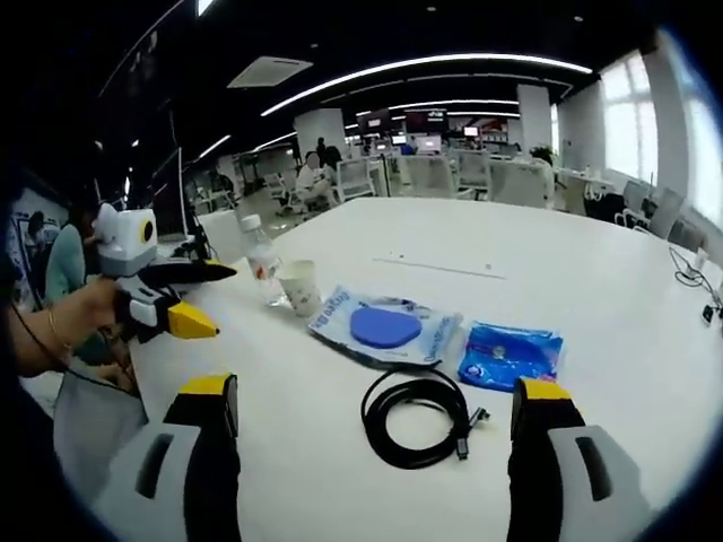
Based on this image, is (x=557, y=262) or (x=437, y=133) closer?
(x=557, y=262)

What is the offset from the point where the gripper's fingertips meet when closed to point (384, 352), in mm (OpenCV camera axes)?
(6, 46, 171)

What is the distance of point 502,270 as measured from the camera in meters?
0.444

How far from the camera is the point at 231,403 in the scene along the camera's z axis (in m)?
0.078

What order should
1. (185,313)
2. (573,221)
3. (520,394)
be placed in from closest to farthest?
(520,394) → (185,313) → (573,221)

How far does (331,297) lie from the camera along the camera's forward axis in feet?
1.300

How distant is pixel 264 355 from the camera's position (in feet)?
1.086

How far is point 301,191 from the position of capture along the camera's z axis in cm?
331.9

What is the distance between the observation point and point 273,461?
18.3 centimetres

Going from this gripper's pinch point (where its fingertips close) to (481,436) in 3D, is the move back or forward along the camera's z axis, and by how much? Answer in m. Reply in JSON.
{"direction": "forward", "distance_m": 0.058}

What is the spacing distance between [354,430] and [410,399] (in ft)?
0.242

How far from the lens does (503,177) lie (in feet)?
5.082

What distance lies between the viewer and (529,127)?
147.42 inches

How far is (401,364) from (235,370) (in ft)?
0.825

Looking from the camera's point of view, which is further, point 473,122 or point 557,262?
point 473,122

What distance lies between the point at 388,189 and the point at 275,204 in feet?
8.445

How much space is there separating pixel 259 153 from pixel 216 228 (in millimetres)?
4635

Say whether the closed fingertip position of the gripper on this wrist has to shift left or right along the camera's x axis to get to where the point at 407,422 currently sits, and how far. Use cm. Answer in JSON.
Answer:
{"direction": "right", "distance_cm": 2.7}

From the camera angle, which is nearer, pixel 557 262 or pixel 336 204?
pixel 557 262

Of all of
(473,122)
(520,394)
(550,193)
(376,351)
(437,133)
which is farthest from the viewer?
(473,122)

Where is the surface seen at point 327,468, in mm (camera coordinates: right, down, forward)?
(-45, 195, 179)

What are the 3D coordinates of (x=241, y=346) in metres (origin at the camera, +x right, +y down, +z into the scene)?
(-0.223, 0.121, 0.351)

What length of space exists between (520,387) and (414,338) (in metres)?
0.242

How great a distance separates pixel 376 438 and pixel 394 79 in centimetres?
585.4

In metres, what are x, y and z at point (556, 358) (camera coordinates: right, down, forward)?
(0.224, 0.101, 0.212)

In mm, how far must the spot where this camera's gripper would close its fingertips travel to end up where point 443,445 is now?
133

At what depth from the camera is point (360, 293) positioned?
17.62 inches
